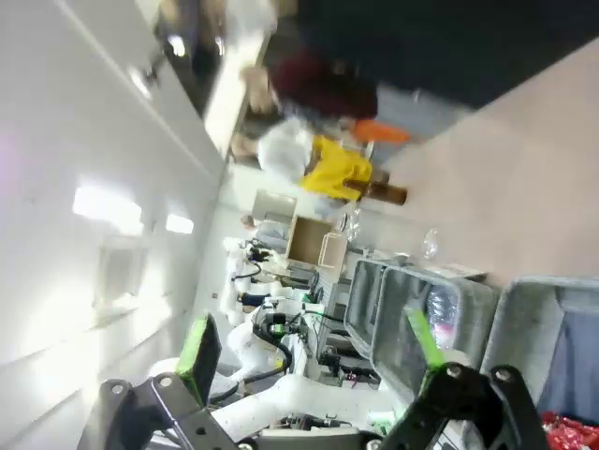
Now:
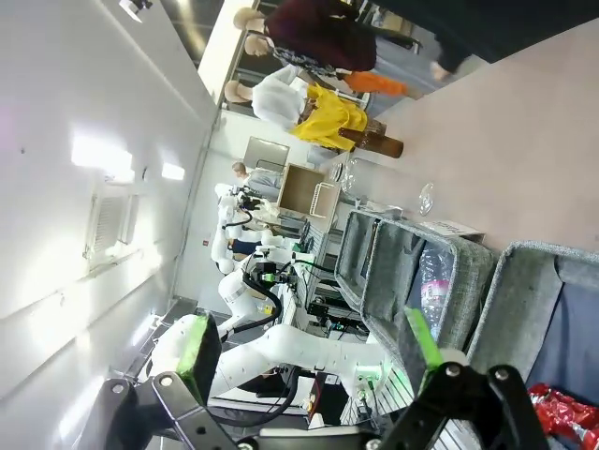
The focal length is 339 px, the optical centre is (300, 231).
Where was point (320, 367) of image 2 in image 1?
[332, 415]
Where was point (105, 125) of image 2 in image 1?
[114, 177]
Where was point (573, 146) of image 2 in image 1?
[567, 179]
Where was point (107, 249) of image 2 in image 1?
[116, 301]
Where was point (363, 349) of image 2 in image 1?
[375, 396]
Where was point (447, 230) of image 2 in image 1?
[452, 272]
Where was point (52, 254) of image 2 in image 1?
[61, 303]
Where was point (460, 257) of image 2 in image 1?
[464, 297]
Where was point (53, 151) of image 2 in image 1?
[63, 201]
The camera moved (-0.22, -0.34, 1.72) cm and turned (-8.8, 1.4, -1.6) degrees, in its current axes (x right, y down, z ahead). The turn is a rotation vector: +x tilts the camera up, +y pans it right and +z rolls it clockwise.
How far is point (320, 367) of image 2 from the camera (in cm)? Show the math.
In image 1: (332, 415)
Lens distortion: too large to triangulate
Depth: about 97.3 cm
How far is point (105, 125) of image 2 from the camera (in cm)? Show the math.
In image 1: (114, 177)
Lens distortion: too large to triangulate
Depth: about 252.5 cm
